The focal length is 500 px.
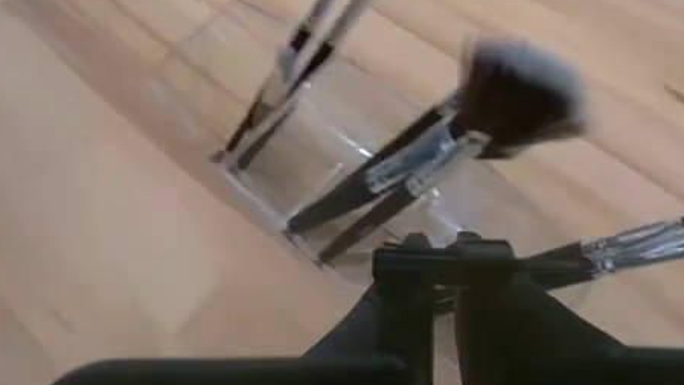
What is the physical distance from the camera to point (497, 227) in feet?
0.789

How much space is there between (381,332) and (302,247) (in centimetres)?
19.2

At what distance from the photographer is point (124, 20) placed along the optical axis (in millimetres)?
332

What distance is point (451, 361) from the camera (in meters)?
0.219

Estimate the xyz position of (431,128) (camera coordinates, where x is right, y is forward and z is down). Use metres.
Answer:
(0.029, 0.158, -0.021)

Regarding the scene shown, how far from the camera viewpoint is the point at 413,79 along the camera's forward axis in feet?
0.909

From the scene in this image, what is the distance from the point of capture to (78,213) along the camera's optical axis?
0.289 m

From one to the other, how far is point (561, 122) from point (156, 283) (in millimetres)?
218

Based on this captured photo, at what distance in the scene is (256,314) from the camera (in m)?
0.251

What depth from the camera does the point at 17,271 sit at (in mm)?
284

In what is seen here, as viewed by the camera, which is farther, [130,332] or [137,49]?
[137,49]

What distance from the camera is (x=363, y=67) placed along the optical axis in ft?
0.938

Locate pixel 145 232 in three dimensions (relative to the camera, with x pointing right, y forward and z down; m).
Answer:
(-0.104, 0.277, 0.021)

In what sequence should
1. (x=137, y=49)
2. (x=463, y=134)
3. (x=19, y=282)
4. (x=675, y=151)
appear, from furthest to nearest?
1. (x=137, y=49)
2. (x=19, y=282)
3. (x=675, y=151)
4. (x=463, y=134)

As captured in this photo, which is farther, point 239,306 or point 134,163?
point 134,163

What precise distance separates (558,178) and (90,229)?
0.251 meters

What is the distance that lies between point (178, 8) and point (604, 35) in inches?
10.37
